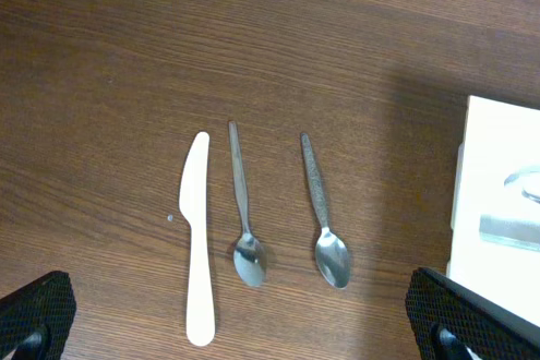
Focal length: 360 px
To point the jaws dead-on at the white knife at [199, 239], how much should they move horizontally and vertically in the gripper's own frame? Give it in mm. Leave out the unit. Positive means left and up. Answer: [+37, -114]
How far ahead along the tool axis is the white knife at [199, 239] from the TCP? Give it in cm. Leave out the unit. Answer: 16.8
